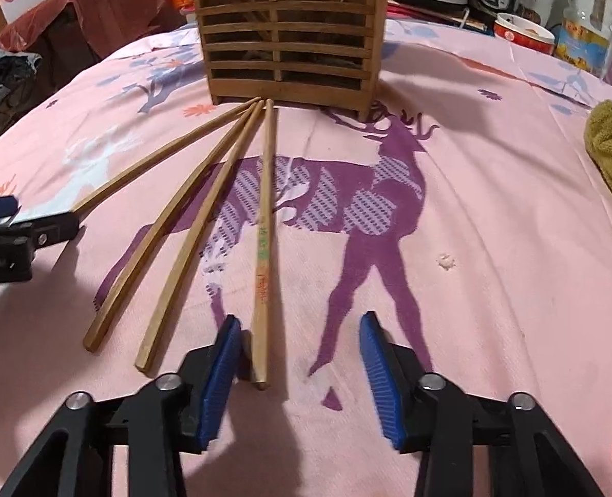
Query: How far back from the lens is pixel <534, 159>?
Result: 7 inches.
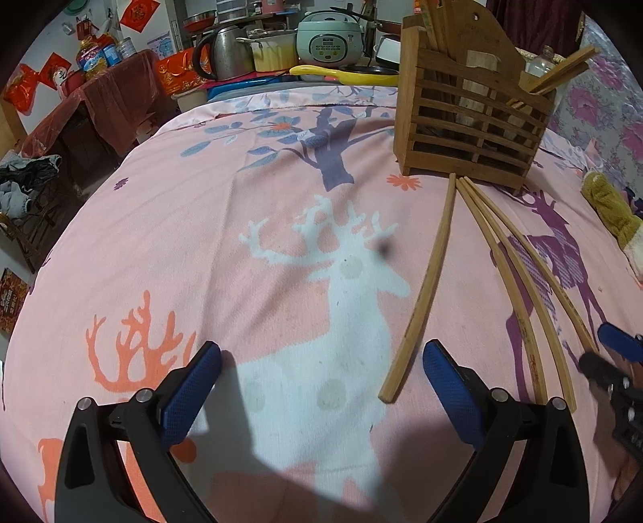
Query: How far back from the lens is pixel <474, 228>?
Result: 6 inches.
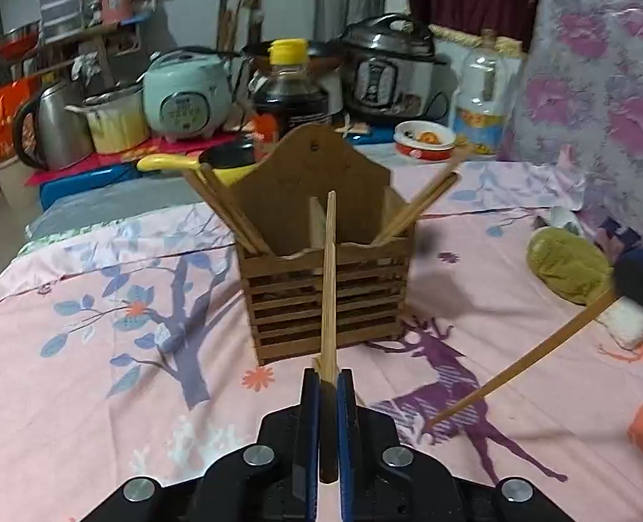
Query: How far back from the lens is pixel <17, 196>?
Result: 57 inches.
